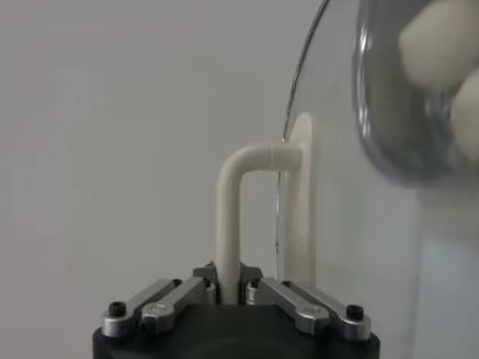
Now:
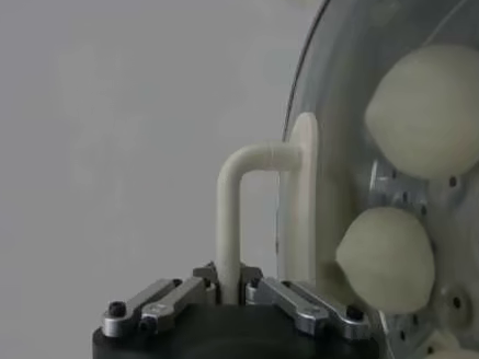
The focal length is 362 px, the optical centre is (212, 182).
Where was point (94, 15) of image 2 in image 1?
out of view
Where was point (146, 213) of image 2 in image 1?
[211, 80]
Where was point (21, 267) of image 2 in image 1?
[99, 116]
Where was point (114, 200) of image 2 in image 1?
[184, 65]
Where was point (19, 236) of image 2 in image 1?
[99, 89]
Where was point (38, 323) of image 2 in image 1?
[110, 165]
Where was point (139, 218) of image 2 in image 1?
[205, 83]
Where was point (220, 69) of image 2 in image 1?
out of view
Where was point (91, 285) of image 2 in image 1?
[158, 137]
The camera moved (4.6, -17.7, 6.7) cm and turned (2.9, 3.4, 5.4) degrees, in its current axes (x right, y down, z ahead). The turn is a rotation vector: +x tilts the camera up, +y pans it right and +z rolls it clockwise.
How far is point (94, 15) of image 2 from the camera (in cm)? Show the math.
Same point in image 1: out of view, so can't triangulate
Estimated depth ≈ 53.1 cm
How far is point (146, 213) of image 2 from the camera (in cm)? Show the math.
Same point in image 1: (211, 80)
Lens distortion: small
With the camera's turn undone = (211, 80) rotated by (-2.9, -3.4, -5.4) degrees = (181, 101)
Shift in y = 101 - 213 = -112 px
Pixels from centre = 101 - 182 = -81 px
Depth = (focal length · move down - pixels from centre · move ahead) / shift = (362 · (-17.7) - (-81) · 6.7) / (-112) = (-6407.4 - (-542.7)) / (-112) = -5864.7 / (-112) = 52.4 cm
